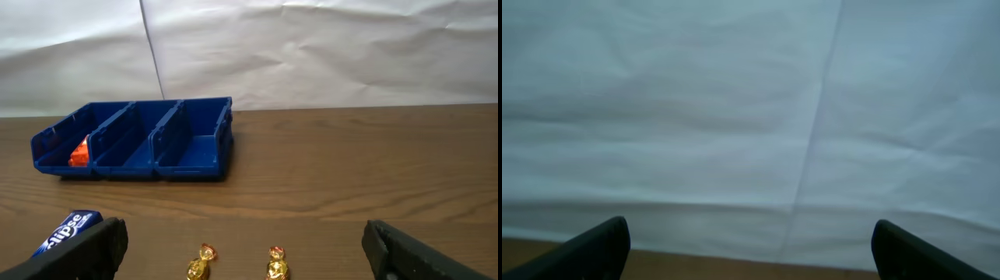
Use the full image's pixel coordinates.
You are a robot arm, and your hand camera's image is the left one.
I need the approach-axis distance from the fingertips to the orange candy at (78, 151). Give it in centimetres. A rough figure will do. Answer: 28 centimetres along the approach axis.
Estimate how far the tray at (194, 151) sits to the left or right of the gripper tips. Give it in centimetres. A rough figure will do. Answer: Looks like 10 centimetres to the left.
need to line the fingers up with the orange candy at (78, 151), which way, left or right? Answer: I'd say left.
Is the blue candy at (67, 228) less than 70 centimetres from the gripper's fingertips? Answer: yes
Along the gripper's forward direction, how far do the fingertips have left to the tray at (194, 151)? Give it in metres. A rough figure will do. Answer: The tray at (194, 151) is 0.33 metres ahead.
